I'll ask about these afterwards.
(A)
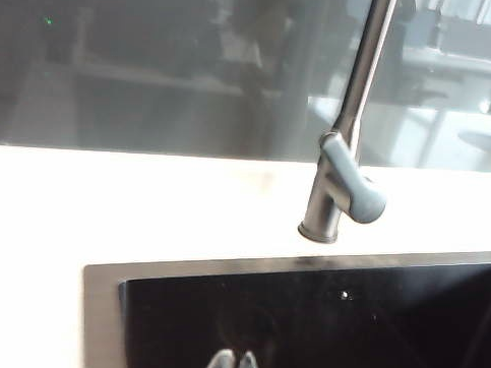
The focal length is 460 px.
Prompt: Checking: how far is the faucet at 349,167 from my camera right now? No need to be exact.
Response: 0.41 m.

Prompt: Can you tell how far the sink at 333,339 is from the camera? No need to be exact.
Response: 0.48 m.

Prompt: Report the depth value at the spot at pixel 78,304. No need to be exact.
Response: 0.34 m.

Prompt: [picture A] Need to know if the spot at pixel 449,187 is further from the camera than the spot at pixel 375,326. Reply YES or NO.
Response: YES.

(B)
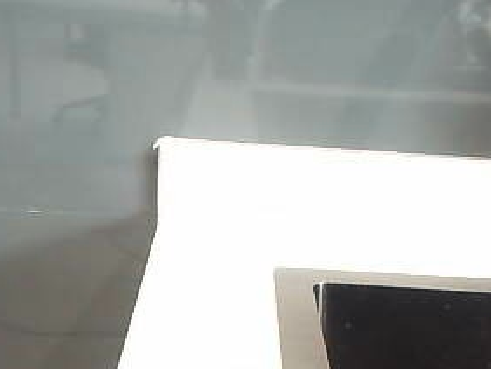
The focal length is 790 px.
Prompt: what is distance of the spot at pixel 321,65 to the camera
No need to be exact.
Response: 0.62 m.

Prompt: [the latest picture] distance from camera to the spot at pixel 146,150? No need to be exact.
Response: 0.62 m.

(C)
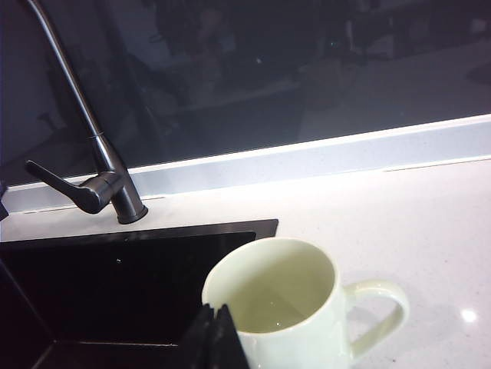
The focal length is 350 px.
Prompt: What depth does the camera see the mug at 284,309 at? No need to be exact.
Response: 0.27 m.

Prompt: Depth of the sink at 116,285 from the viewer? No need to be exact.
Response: 0.51 m.

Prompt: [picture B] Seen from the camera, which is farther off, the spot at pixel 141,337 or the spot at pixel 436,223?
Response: The spot at pixel 436,223.

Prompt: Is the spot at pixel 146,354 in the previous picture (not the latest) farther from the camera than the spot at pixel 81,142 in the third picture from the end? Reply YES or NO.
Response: NO.

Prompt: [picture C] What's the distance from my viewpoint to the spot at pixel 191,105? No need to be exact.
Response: 0.54 m.

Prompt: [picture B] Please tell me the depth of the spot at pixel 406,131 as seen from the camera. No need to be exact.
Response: 0.64 m.

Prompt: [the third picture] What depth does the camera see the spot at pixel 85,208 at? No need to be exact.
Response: 0.48 m.

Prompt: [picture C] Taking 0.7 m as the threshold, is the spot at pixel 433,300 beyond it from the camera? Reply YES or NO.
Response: NO.

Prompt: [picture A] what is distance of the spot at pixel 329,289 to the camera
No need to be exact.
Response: 0.45 m.

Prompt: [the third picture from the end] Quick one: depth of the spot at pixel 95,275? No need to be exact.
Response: 0.37 m.

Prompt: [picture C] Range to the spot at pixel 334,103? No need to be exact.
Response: 0.49 m.

